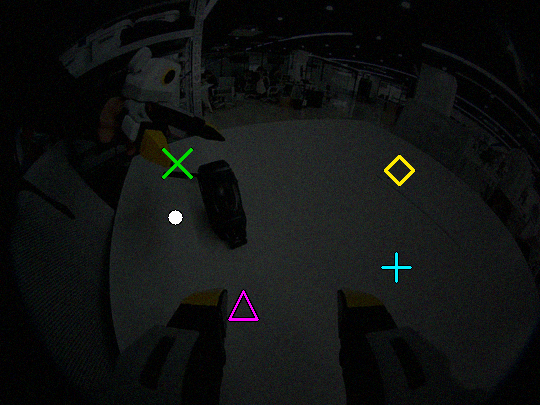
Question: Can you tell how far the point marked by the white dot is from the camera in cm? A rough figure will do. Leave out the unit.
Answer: 26

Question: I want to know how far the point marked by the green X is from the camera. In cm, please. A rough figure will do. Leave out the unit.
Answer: 39

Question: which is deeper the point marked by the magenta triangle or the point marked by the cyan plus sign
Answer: point marked by the cyan plus sign

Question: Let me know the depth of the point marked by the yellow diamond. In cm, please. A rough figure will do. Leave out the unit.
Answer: 45

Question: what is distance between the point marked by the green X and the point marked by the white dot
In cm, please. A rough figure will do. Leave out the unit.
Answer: 20

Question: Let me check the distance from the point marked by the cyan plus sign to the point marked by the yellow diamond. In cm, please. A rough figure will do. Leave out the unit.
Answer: 37

